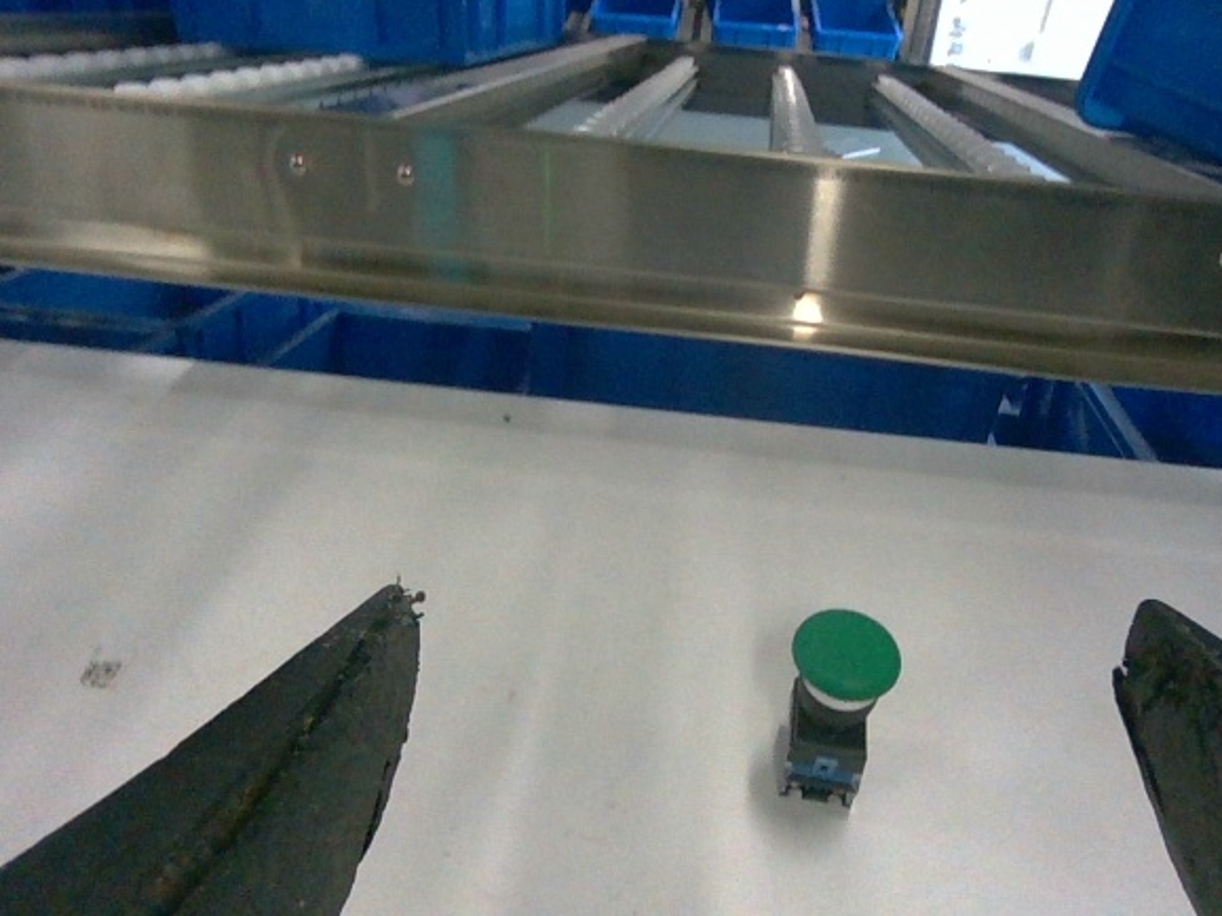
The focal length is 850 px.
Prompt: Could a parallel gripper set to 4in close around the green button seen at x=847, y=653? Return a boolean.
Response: True

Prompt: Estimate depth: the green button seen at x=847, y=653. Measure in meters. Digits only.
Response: 0.294

